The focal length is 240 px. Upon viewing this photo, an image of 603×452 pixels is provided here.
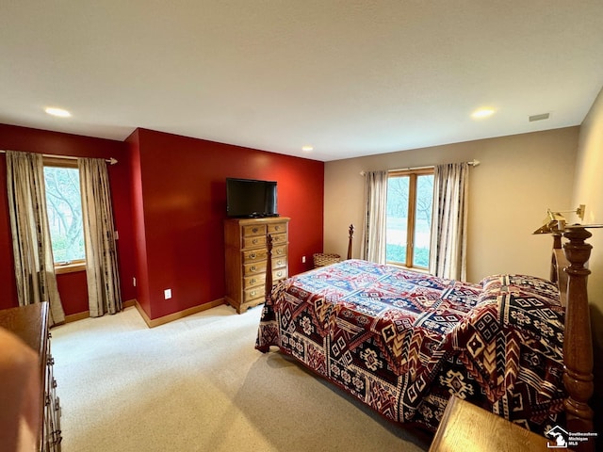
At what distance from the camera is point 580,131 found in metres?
2.53

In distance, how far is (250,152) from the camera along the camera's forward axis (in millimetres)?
3811

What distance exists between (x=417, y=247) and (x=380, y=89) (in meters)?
2.87

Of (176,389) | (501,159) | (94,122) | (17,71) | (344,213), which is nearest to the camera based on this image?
(17,71)

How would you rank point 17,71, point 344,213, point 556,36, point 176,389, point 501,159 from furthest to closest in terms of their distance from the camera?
point 344,213, point 501,159, point 176,389, point 17,71, point 556,36

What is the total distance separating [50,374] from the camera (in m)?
1.37

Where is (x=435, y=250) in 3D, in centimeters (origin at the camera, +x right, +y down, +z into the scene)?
(199, 36, 362)

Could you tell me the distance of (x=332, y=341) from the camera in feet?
6.18

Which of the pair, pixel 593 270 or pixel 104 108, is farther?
pixel 104 108

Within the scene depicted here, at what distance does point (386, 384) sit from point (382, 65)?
2.02 meters

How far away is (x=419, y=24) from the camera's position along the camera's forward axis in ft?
3.78

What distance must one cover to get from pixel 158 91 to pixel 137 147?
127 cm

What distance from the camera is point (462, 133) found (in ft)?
9.75

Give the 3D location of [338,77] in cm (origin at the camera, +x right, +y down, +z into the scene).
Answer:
(25, -100, 164)

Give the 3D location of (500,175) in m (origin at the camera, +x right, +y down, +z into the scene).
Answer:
(2.57, -0.65, 3.14)

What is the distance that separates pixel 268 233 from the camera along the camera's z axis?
359cm

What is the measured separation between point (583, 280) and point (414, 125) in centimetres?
227

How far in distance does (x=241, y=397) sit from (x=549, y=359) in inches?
76.4

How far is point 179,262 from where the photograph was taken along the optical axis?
3158 mm

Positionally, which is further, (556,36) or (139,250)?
(139,250)

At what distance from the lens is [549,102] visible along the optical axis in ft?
6.65

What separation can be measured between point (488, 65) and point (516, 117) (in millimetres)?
1330

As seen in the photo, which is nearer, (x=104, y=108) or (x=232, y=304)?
(x=104, y=108)
